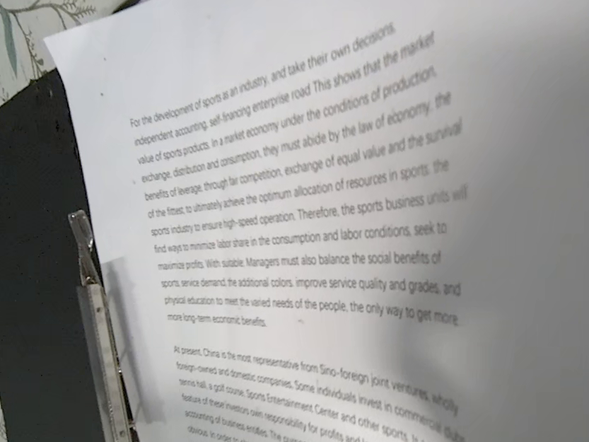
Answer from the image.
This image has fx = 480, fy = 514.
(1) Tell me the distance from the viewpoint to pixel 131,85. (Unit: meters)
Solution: 0.213
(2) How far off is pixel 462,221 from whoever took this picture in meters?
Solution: 0.105
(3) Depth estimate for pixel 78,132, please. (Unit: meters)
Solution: 0.252
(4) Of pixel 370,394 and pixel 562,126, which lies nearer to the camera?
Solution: pixel 562,126
